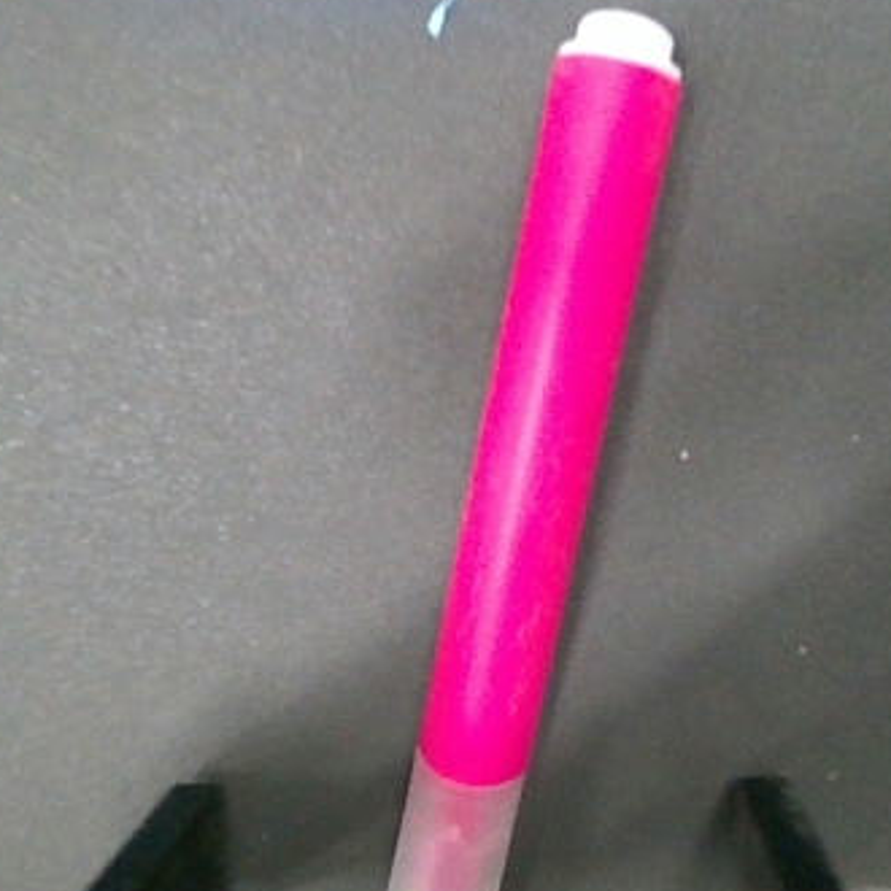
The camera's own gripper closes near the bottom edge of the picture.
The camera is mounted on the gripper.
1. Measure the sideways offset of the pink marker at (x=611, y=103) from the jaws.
Right by 1.8 cm.
